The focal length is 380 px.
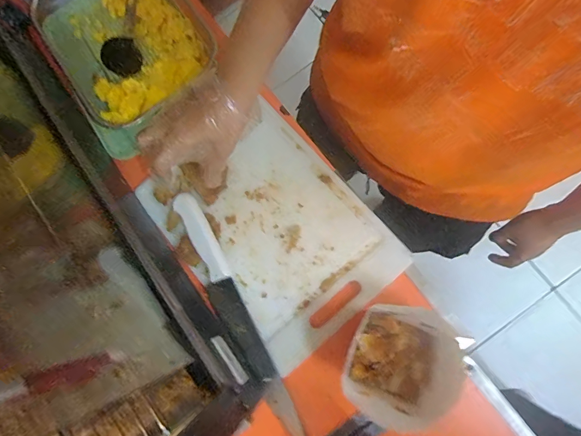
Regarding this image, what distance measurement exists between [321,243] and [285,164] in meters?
0.127

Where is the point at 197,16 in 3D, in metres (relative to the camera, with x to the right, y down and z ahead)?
(-0.145, -0.313, 0.593)

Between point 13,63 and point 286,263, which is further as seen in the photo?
point 13,63

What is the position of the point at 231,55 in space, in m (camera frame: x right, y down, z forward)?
(-0.063, -0.173, 0.408)

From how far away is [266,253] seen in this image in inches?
21.35

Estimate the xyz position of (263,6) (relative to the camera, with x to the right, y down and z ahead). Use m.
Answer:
(-0.028, -0.223, 0.402)

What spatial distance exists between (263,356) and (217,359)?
0.199ft

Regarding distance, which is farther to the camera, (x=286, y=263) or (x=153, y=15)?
(x=153, y=15)

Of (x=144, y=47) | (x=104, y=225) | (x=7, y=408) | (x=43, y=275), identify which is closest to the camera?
(x=7, y=408)

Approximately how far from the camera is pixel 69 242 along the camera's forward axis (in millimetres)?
533

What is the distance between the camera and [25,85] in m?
0.603

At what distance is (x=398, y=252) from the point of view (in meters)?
0.521

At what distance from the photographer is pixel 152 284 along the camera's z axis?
0.548 metres

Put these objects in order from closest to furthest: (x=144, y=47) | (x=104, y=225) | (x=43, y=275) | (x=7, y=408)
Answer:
(x=7, y=408), (x=43, y=275), (x=104, y=225), (x=144, y=47)

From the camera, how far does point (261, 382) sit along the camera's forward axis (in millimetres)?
501

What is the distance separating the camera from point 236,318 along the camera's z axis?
51.6 centimetres

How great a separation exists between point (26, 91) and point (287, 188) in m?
0.443

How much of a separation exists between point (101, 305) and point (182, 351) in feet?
0.430

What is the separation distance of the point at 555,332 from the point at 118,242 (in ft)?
3.050

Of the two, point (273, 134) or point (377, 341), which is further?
point (273, 134)

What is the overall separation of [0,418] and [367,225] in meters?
0.501

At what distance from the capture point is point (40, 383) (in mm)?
466

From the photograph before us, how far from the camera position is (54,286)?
51.5 centimetres
